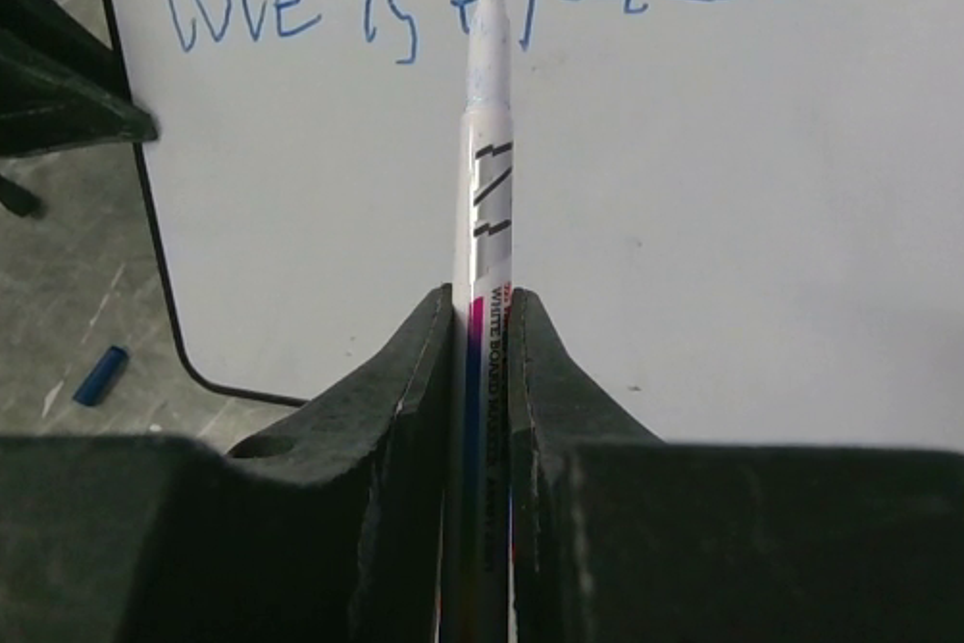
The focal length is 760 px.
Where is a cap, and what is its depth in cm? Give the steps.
Position in the image: (99, 378)
Endpoints: (82, 405), (124, 349)
Span in the image = √((124 − 82)² + (405 − 349)²) = 70 px
Actual span ≈ 4.2 cm
Depth = focal length × actual span / span in the image = 760 × 4.2 / 70 = 45.6 cm
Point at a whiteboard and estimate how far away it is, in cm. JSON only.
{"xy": [747, 241], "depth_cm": 30.4}
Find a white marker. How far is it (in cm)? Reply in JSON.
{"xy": [482, 143], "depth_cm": 13.5}
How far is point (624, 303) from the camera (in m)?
0.330
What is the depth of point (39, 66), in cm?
35.7
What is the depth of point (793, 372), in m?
0.312
